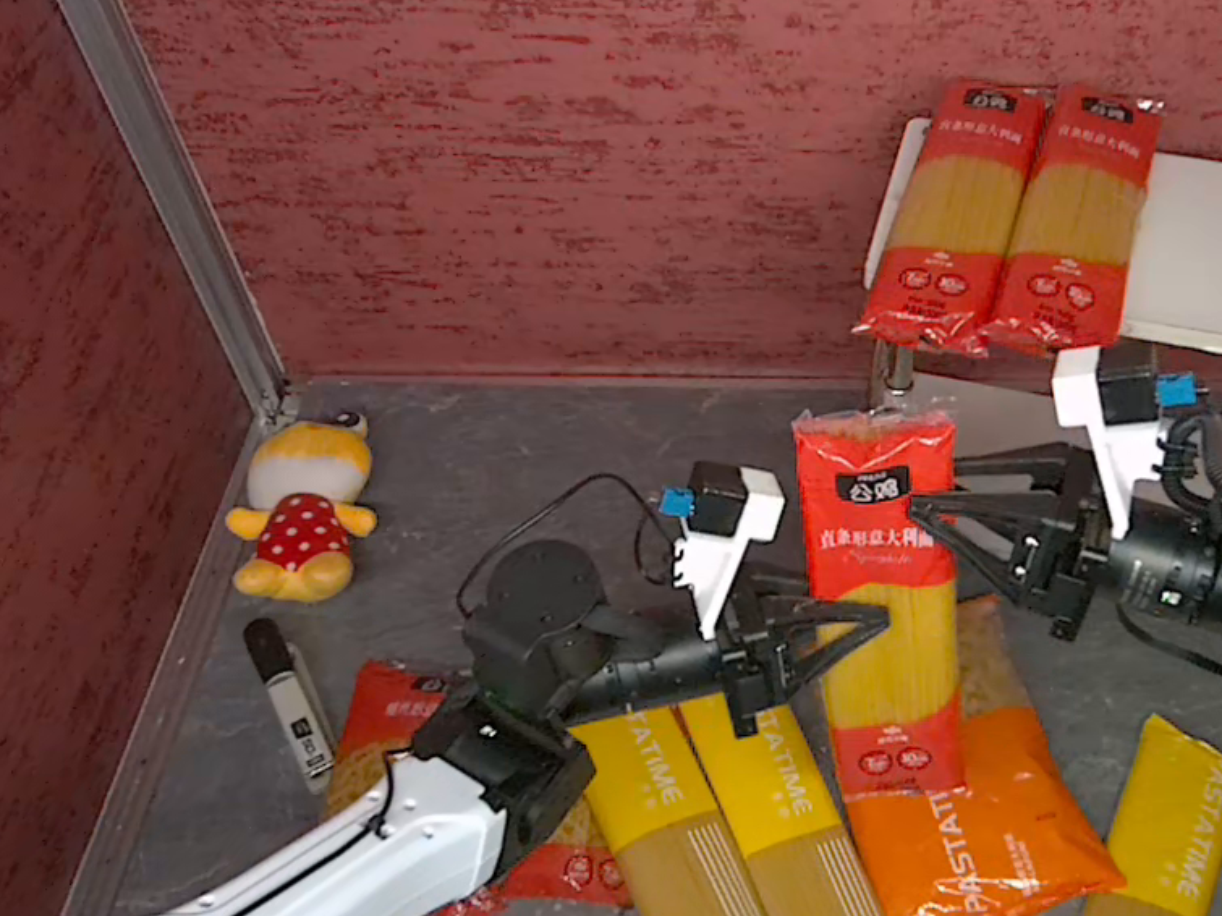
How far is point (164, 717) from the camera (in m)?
1.032
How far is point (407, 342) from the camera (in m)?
1.228
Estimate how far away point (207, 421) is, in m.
1.177
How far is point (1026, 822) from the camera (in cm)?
89.4
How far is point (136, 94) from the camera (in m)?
0.984
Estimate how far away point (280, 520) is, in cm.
104.3
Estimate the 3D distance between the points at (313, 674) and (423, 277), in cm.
40.4
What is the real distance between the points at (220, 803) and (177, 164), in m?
0.558
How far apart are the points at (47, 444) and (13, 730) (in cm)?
21.7
